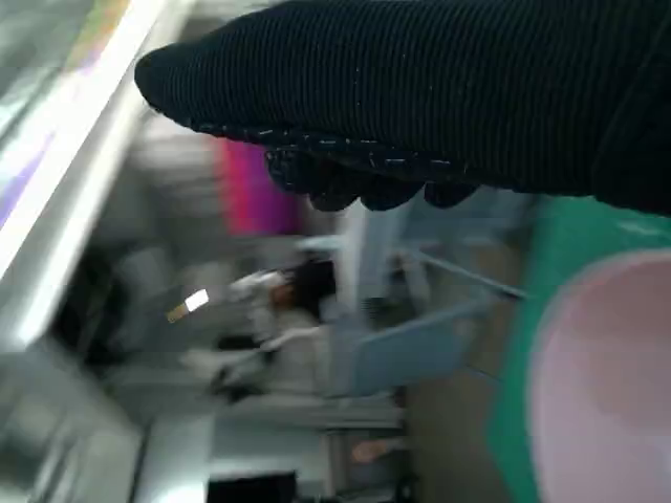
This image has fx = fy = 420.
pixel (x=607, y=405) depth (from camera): 0.242 m
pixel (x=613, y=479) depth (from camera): 0.235 m
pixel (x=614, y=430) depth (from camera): 0.241 m
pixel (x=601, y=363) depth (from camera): 0.237 m
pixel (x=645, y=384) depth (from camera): 0.230 m
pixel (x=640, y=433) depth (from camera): 0.237 m
